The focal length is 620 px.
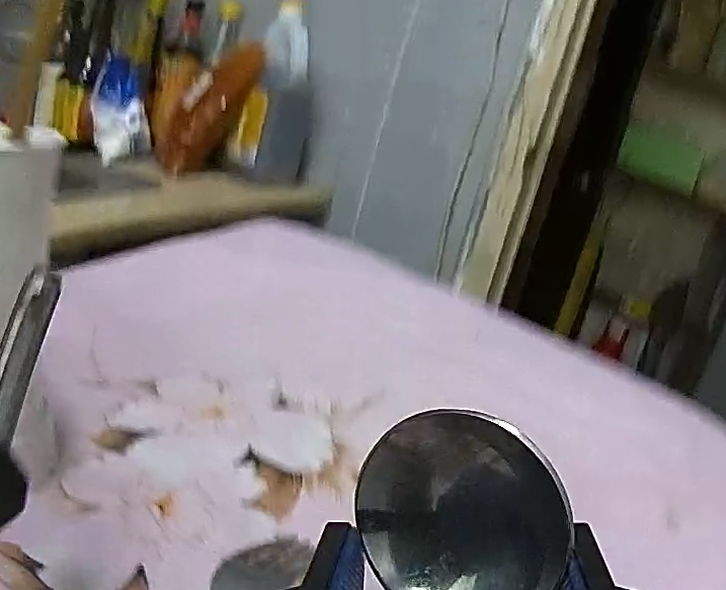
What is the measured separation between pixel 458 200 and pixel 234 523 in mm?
623

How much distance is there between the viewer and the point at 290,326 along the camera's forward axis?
0.403 metres

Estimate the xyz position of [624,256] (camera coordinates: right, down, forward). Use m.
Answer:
(0.835, -0.140, 1.889)

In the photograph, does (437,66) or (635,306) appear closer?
(437,66)

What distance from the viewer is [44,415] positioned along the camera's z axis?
0.225 metres

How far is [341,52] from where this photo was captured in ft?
2.686

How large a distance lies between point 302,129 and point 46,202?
0.647m

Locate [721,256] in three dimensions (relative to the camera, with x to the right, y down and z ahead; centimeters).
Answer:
(74.7, -10.1, 116.0)

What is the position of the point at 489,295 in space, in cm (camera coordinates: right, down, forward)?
(16.5, -0.1, 80.7)

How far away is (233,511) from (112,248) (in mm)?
386

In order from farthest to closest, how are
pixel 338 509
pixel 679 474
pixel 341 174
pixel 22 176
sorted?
pixel 341 174, pixel 679 474, pixel 338 509, pixel 22 176

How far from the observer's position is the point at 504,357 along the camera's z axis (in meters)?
0.430

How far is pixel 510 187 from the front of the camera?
2.486 feet

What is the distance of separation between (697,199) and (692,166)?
0.576 feet

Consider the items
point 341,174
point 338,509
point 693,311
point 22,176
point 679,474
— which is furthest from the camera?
point 693,311

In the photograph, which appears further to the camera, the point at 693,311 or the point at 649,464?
the point at 693,311

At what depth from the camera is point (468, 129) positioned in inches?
30.02

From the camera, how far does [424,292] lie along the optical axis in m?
0.507

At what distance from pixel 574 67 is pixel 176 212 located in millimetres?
510

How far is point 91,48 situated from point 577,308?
1.456 metres

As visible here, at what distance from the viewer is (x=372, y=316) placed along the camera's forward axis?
1.446 feet

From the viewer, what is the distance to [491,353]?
0.429m

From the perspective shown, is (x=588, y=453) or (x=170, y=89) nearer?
(x=588, y=453)
